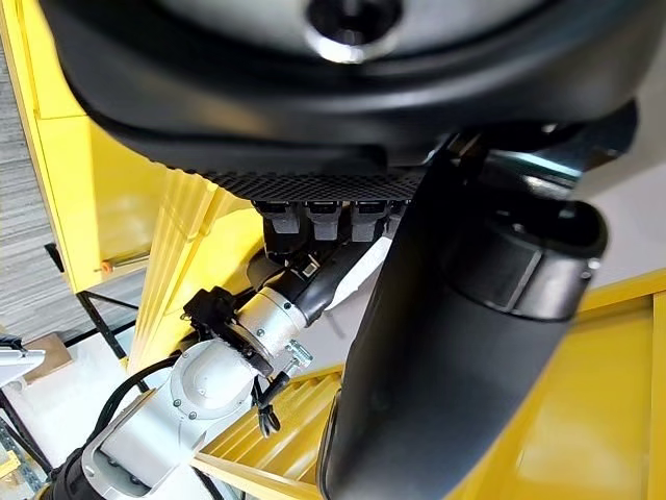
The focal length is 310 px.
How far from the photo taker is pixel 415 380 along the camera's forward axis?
0.241 feet

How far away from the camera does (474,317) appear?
6.4 cm

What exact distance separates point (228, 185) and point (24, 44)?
59.9 centimetres

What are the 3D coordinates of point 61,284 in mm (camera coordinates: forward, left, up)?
(1389, 1281, -81)

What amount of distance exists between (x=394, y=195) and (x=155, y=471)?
10.52 inches

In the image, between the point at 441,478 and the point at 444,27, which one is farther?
the point at 441,478

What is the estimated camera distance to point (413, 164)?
64mm

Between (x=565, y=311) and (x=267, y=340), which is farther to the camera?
(x=267, y=340)

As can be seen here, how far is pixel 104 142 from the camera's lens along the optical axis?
63.1 cm

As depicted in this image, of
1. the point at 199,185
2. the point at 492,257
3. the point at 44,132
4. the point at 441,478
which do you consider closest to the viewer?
the point at 492,257

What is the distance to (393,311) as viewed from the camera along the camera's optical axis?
74mm

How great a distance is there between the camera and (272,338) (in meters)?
0.256

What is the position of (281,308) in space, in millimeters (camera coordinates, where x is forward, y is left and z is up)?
(266, 58, -36)

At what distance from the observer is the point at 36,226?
1.010 metres

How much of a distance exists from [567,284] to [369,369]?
49 millimetres

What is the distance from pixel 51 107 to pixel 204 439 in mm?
618

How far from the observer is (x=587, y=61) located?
0.143ft

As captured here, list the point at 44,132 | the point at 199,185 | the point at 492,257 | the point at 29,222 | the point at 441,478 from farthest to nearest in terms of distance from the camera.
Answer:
the point at 29,222 → the point at 44,132 → the point at 199,185 → the point at 441,478 → the point at 492,257

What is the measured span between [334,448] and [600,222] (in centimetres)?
9.8

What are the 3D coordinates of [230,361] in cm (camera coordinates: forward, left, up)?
(24.2, 9.2, -7.4)

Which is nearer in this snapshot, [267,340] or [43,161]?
[267,340]

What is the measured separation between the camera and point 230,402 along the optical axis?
243mm

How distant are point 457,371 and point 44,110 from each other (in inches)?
29.43
